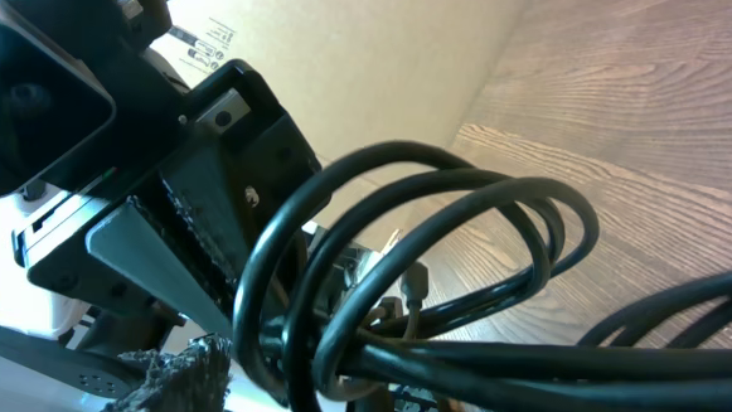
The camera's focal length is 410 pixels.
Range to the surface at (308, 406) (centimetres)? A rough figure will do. 9 cm
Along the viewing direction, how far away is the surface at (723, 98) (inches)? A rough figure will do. 15 in
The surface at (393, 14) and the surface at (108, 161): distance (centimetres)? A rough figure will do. 85 cm
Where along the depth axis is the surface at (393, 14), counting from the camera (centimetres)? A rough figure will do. 87 cm
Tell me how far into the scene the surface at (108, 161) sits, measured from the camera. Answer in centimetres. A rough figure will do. 13 cm
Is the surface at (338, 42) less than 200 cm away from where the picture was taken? yes
